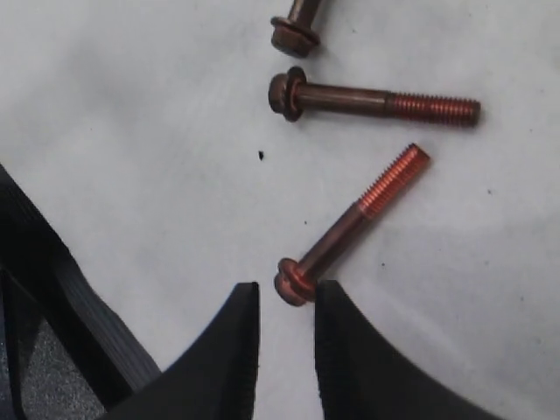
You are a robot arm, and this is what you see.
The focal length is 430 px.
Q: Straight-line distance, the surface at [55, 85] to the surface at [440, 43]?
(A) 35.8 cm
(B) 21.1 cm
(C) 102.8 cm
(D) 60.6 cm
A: (B) 21.1 cm
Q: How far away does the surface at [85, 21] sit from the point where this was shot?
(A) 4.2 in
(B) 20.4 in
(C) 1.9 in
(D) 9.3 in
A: (D) 9.3 in
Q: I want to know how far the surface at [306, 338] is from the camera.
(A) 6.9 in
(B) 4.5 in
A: (A) 6.9 in
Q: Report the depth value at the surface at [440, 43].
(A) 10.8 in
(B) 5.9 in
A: (B) 5.9 in
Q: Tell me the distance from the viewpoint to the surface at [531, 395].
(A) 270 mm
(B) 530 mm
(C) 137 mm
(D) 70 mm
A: (C) 137 mm
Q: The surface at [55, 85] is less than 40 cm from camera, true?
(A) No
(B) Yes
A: (B) Yes
